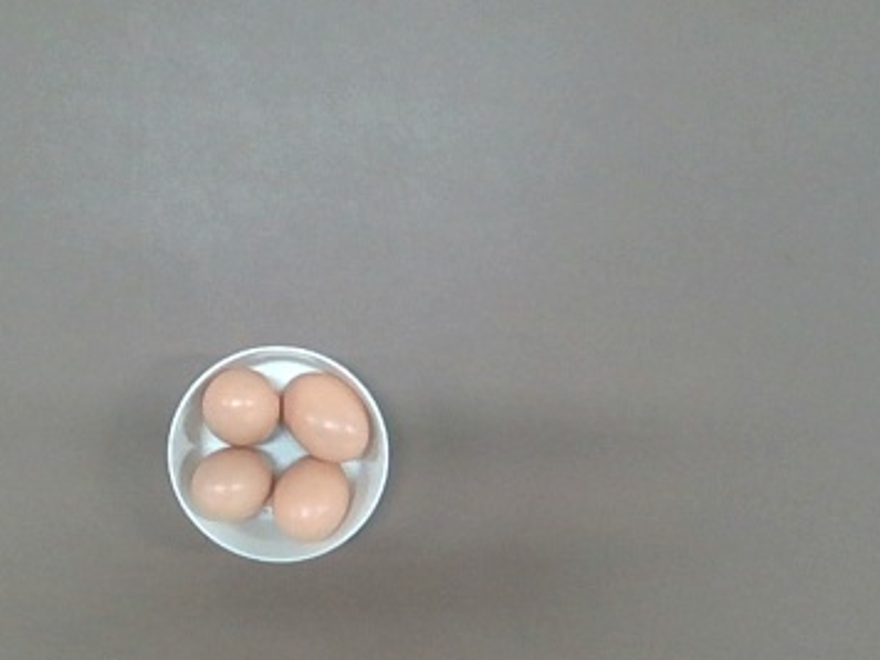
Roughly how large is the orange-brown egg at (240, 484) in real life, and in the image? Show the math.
Physical size ≈ 4.3 cm
Edge pixels: (191, 484), (270, 484)
Apparent size = 270 − 191 = 79 px
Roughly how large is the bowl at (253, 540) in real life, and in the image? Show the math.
Physical size ≈ 11.9 cm
Edge pixels: (169, 454), (386, 454)
Apparent size = 386 − 169 = 217 px
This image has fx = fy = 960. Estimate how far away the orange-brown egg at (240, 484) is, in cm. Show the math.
Depth = focal length × physical size / apparent size = 960 × 4.3 / 79 = 52.3 cm
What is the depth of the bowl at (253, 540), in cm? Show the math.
Depth = focal length × physical size / apparent size = 960 × 11.9 / 217 = 52.6 cm
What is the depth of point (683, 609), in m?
0.585
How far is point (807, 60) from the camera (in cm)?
53.0
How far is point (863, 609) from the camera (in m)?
0.586
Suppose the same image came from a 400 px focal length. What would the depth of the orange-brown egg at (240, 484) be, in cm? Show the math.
Depth = focal length × physical size / apparent size = 400 × 4.3 / 79 = 21.8 cm
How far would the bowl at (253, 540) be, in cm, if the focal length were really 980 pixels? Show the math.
Depth = focal length × physical size / apparent size = 980 × 11.9 / 217 = 53.7 cm
